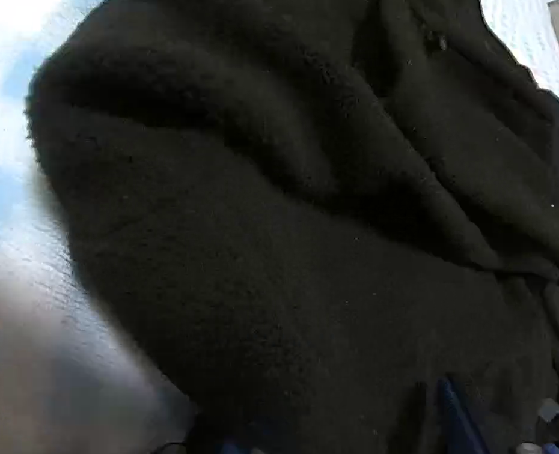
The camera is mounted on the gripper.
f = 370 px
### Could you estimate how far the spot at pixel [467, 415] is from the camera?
Estimated at 8.1 cm.

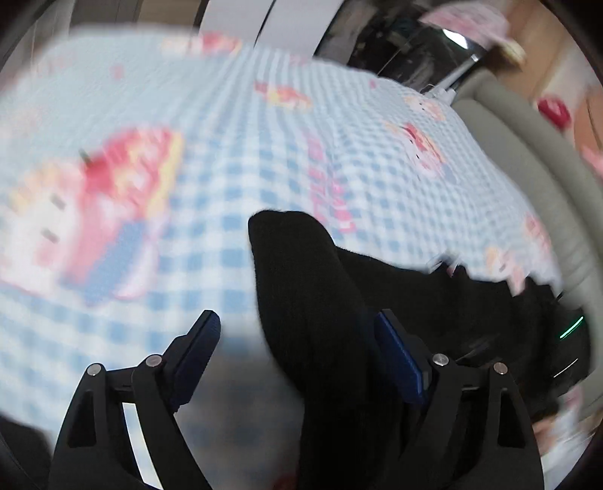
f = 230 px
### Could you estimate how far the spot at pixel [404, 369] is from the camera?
Estimated at 8.4 cm.

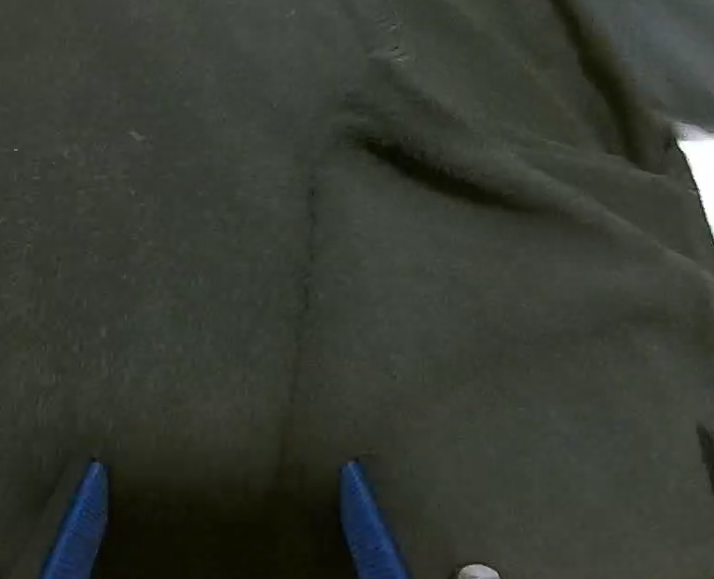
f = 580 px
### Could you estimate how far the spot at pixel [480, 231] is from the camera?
Estimated at 19.0 cm.

